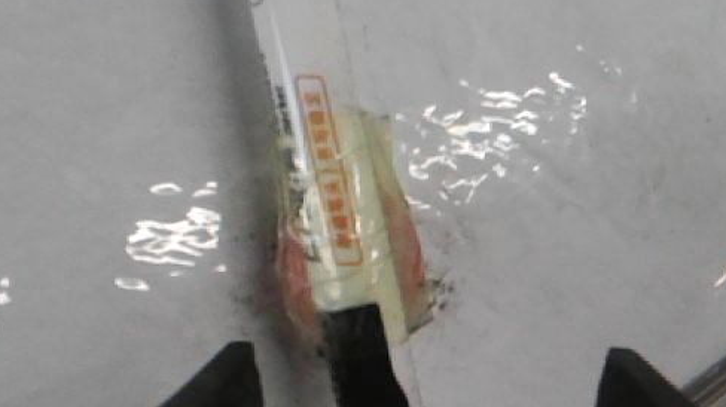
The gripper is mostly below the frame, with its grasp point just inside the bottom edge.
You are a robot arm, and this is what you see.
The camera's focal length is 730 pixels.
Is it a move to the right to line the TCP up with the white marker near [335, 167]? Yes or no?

No.

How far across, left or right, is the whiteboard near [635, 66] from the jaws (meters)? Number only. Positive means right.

0.060

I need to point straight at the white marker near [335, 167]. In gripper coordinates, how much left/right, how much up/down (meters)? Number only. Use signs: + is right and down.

[-0.016, -0.032]

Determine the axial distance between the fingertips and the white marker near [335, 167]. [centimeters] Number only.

2.0

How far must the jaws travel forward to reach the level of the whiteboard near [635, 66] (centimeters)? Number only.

11.1

